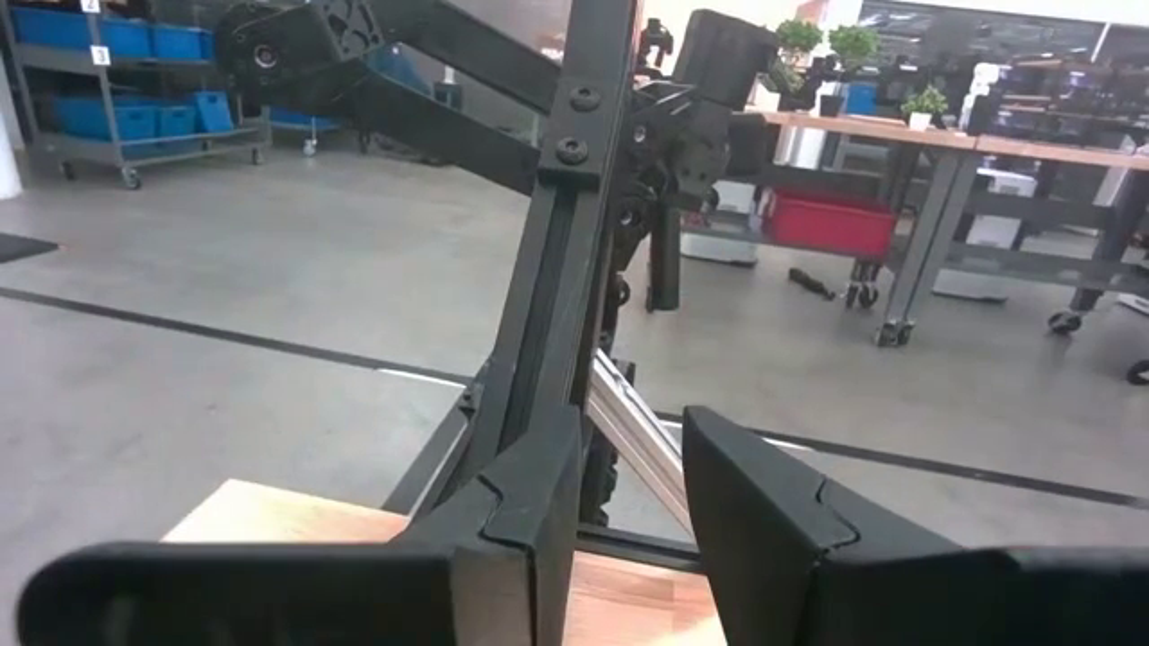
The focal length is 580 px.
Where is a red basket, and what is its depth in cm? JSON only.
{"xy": [819, 223], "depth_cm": 275.0}
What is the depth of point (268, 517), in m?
0.307
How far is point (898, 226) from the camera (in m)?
2.970
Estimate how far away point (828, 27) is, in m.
3.064
